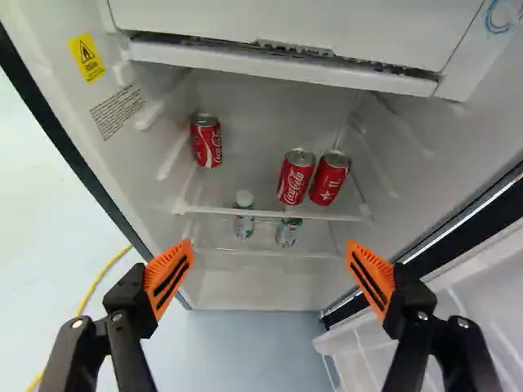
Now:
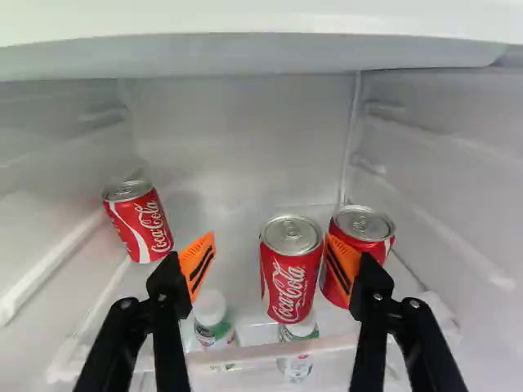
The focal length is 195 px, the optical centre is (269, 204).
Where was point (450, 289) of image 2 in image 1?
[375, 201]
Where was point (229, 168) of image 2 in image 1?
[259, 111]
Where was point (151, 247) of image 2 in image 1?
[213, 158]
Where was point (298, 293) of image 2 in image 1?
[298, 187]
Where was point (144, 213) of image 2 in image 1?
[214, 136]
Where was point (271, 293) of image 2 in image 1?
[285, 186]
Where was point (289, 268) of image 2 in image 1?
[297, 172]
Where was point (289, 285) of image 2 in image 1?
[295, 182]
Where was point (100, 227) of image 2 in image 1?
[187, 140]
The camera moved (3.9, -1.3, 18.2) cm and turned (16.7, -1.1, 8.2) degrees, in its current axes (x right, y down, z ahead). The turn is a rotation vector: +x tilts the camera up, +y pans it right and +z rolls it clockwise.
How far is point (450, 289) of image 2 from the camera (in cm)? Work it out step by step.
Same point in image 1: (375, 201)
Lens distortion: small
Corrected for the turn = (375, 201) rotated by (-16.7, 1.1, -8.2) degrees = (385, 243)
Parallax in x = 385 - 450 = -65 px
Pixels from centre = 385 - 269 = 116 px
Depth = (focal length * move right - pixels from centre * move ahead) / parallax = (195 * 3.9 - 116 * 18.2) / (-65) = (760.5 - 2111.2) / (-65) = -1350.7 / (-65) = 20.8 cm
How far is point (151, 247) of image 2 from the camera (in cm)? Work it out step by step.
Same point in image 1: (213, 158)
Lens distortion: small
Corrected for the turn = (213, 158) rotated by (-16.7, 1.1, -8.2) degrees = (216, 224)
Parallax in x = 216 - 151 = 65 px
Pixels from centre = 216 - 269 = -53 px
Depth = (focal length * move right - pixels from centre * move ahead) / parallax = (195 * 3.9 - (-53) * 18.2) / 65 = (760.5 - (-964.6)) / 65 = 1725.1 / 65 = 26.5 cm
